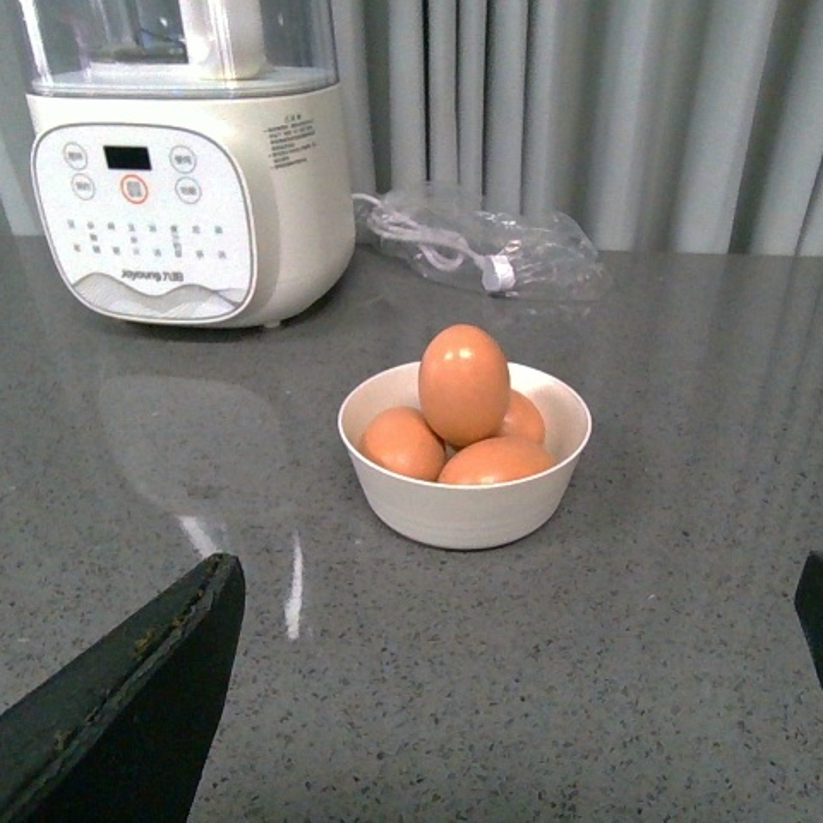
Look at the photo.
Would turning the camera left swing it away from or toward the white appliance at pixel x=186, y=206?
toward
If this image were projected onto a see-through screen, is the white appliance at pixel x=186, y=206 on the left or right for viewers behind the screen?
right
